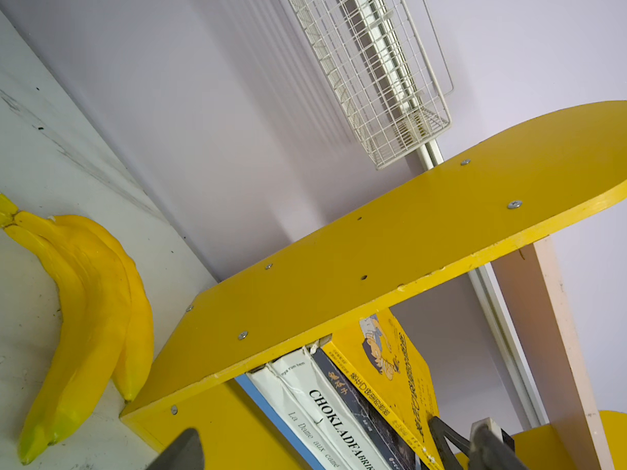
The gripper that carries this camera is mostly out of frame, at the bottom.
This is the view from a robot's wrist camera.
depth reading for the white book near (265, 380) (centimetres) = 30.5
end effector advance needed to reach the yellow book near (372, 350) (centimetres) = 21.7
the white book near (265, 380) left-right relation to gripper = left
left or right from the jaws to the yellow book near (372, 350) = right
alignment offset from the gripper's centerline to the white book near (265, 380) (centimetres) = left by 6.7, down by 14.3
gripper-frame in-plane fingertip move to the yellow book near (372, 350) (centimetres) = right by 3.2, down by 15.9
